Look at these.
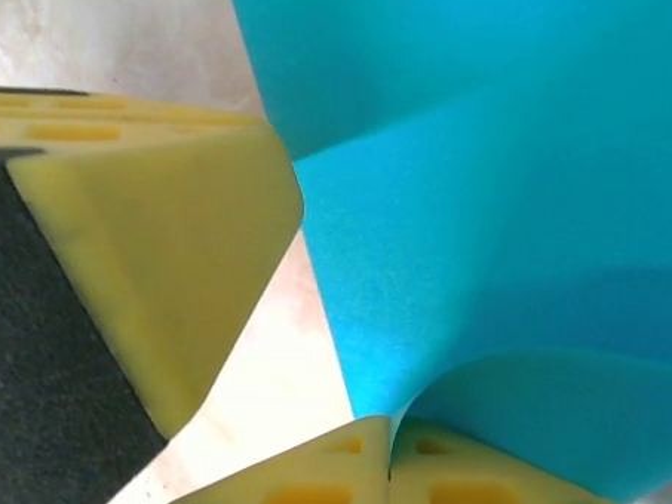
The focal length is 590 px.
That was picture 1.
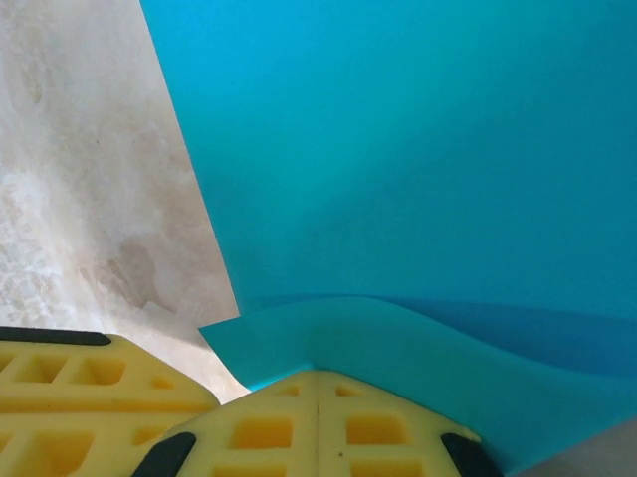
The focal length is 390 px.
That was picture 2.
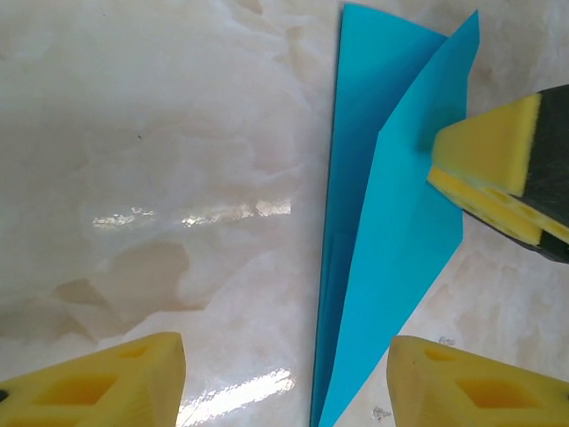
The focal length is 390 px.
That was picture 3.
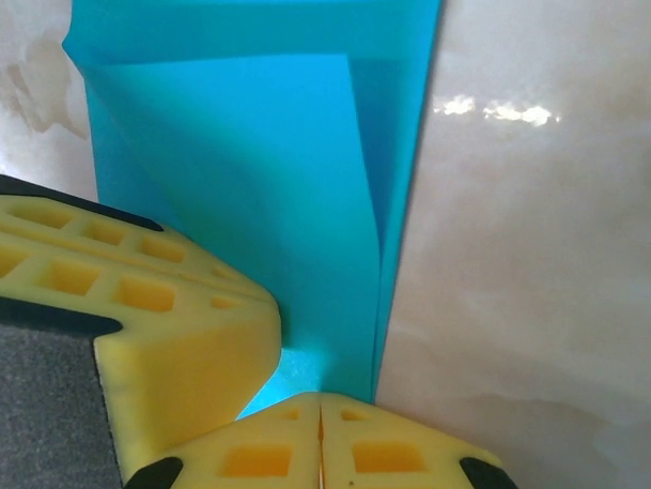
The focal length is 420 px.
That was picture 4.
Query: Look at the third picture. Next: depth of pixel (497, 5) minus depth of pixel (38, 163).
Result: 0.120 m
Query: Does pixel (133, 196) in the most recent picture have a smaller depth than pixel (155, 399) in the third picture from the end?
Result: nope
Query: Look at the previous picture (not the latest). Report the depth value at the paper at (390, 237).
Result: 0.174 m
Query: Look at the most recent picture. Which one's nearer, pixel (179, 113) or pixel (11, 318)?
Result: pixel (11, 318)
